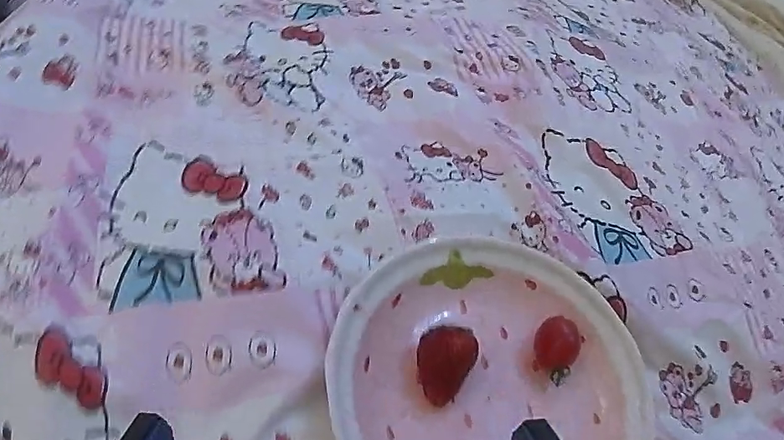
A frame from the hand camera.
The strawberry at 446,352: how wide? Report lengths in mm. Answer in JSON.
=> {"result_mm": 30}
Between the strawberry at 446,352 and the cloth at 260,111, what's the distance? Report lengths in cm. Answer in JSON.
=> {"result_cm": 23.1}
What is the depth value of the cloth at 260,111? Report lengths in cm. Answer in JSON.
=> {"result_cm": 37.6}
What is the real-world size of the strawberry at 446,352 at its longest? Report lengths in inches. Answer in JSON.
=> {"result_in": 1.7}
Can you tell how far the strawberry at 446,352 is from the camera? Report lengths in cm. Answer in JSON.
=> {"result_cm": 27.2}
